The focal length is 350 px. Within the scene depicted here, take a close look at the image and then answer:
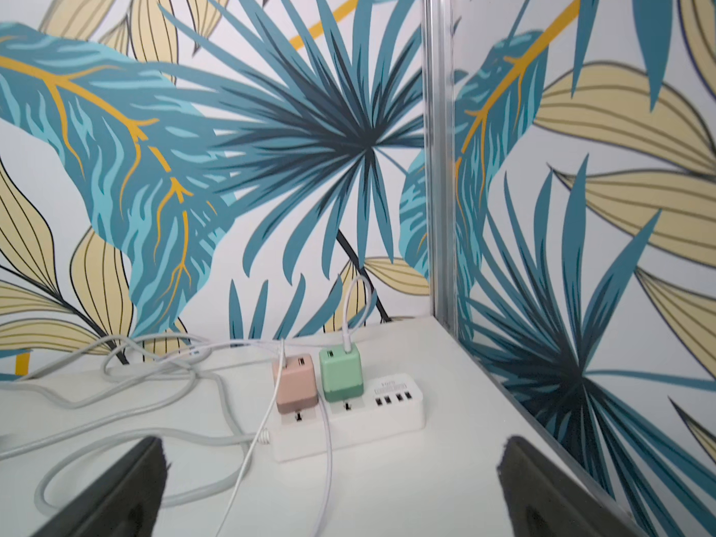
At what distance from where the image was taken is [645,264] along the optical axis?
27.4cm

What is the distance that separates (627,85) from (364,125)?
33.9 cm

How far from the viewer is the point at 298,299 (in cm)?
58.0

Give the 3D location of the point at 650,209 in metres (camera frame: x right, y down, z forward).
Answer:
(0.208, -0.040, 0.264)

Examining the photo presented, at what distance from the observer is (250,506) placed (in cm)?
29.4

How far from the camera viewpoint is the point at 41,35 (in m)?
0.416

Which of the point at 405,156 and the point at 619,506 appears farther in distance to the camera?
the point at 405,156

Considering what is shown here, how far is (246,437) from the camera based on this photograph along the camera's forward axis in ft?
1.164

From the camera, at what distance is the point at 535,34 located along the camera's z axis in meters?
0.341

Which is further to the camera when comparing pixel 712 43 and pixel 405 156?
pixel 405 156

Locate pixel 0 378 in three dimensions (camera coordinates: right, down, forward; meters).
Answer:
(-0.563, 0.162, 0.504)

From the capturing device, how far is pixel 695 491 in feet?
0.887

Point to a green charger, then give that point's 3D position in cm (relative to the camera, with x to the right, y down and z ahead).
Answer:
[340, 373], at (-1.9, 9.8, 35.2)

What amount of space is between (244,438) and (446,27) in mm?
555

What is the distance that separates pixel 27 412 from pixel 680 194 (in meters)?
0.703

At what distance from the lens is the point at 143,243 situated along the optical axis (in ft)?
1.659

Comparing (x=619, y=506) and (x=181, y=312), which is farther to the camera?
(x=181, y=312)

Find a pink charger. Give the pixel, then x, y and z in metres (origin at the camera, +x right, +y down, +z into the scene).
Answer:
(296,385), at (-0.062, 0.108, 0.341)

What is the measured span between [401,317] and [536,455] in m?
0.543
